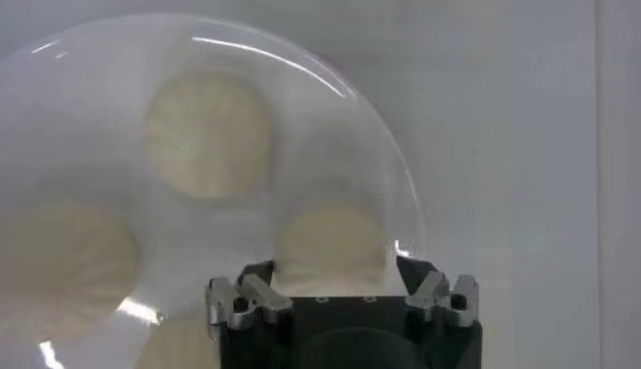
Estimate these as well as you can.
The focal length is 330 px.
[request] The point at <70, 349> is how far from the camera?
[reply] 0.24 m.
[request] How far off is the point at <303, 219> from whoever took this picture?
[reply] Roughly 0.26 m from the viewpoint.
[request] How far is the point at <432, 173> from where the picture was taken?
[reply] Its depth is about 0.27 m.
[request] Guess how far the point at <8, 259> is from the lens.
[reply] 0.23 m from the camera.
